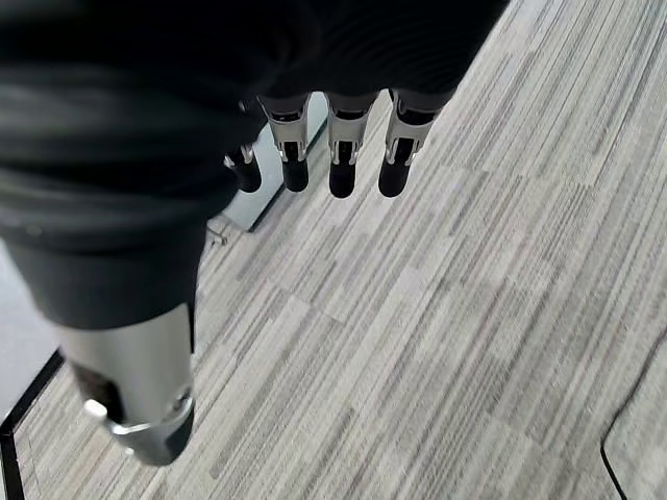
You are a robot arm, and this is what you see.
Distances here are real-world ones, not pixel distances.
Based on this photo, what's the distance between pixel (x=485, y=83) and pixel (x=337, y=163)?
0.89 m.
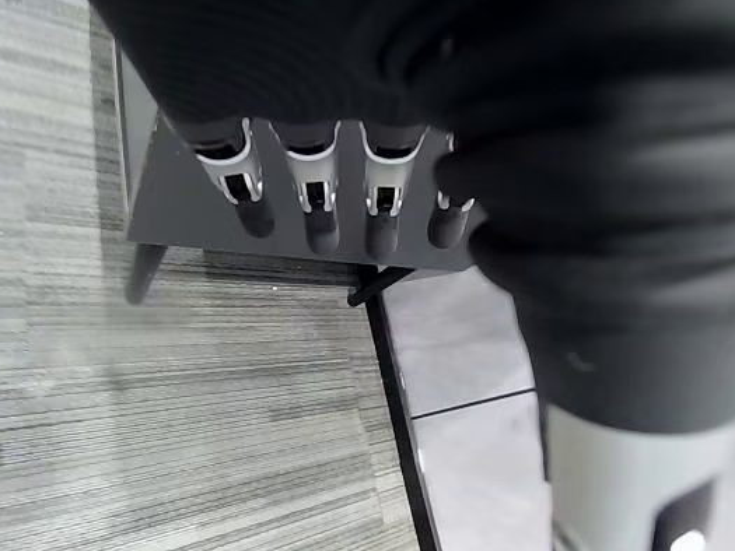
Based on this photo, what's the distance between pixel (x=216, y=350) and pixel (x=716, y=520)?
0.64 m.
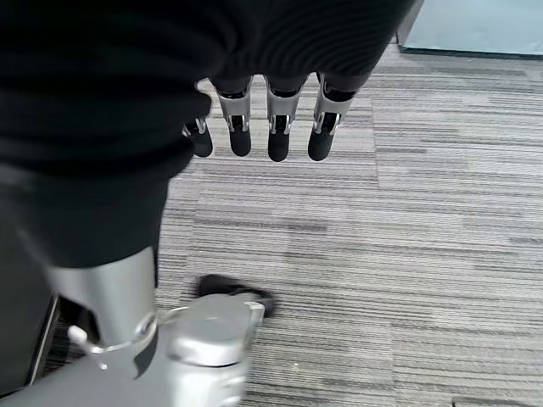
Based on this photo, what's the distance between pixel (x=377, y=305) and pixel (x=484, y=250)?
0.28 m.
